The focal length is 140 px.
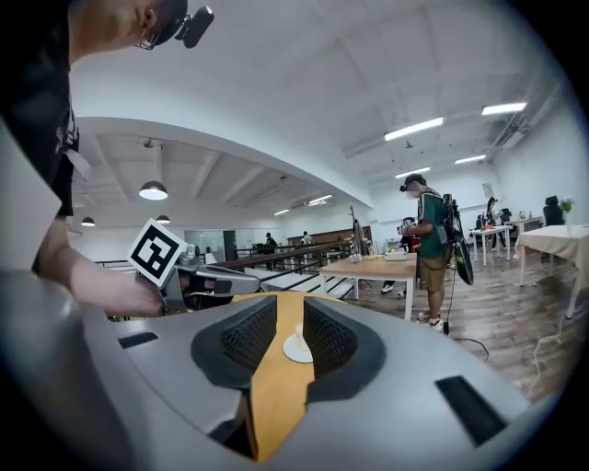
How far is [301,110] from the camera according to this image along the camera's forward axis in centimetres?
225.2

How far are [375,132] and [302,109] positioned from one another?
204.6 cm

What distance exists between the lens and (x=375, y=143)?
311.8 centimetres

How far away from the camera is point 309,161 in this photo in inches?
87.28

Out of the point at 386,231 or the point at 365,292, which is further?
the point at 386,231

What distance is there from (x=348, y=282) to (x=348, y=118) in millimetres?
3642

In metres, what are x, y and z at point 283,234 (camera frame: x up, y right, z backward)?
(-0.136, -0.420, -6.349)

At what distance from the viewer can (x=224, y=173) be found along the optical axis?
14.365 feet

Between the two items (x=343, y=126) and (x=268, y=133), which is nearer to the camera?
(x=268, y=133)

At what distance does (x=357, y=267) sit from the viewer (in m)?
1.405

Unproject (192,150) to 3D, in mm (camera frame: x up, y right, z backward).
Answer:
(2141, -2654, -2919)

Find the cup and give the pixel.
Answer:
(299, 332)

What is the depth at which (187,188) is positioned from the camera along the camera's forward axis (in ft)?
15.728

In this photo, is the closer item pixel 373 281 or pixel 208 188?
pixel 373 281

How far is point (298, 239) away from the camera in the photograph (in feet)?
20.395

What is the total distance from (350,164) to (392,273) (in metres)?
4.102

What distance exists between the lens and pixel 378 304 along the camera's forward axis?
1790mm

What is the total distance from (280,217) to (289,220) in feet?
2.467
